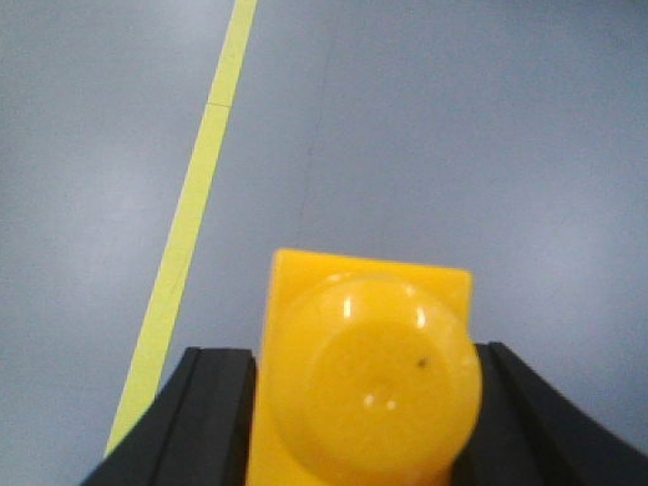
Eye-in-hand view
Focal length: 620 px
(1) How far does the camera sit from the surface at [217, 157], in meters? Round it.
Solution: approximately 1.36 meters
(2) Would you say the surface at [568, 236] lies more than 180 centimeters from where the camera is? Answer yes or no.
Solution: no
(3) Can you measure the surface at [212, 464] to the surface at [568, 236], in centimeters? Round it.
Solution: approximately 136 centimeters
